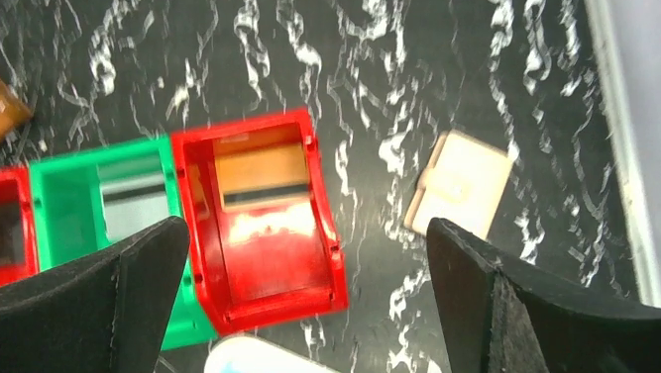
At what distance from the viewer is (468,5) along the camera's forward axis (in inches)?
18.50

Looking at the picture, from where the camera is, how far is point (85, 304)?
0.09 m

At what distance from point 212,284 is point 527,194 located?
0.32 metres

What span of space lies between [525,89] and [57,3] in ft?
1.70

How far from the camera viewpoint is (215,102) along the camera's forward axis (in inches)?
17.66

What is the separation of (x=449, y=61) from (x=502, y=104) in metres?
0.07

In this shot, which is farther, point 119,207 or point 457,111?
point 457,111

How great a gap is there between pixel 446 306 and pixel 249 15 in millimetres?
422

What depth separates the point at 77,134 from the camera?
44.0 centimetres

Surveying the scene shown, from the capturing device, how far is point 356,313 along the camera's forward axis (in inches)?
16.67

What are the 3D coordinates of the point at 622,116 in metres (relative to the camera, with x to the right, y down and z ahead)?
(0.313, -0.076, 0.457)

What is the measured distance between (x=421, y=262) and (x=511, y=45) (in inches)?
10.11

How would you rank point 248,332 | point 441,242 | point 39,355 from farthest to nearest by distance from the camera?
point 248,332, point 441,242, point 39,355

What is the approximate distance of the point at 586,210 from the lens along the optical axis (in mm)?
443

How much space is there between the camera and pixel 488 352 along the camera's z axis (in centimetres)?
9.7

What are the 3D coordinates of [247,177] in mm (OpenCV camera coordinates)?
(-84, -9, 434)

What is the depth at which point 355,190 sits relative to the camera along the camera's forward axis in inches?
17.30

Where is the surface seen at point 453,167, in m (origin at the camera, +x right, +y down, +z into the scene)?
(0.121, -0.019, 0.424)

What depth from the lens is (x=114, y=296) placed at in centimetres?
9.7

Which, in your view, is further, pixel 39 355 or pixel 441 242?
pixel 441 242

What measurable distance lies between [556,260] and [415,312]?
0.15 metres

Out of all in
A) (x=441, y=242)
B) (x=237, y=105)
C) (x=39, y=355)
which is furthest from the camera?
(x=237, y=105)

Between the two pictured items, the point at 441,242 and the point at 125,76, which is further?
the point at 125,76
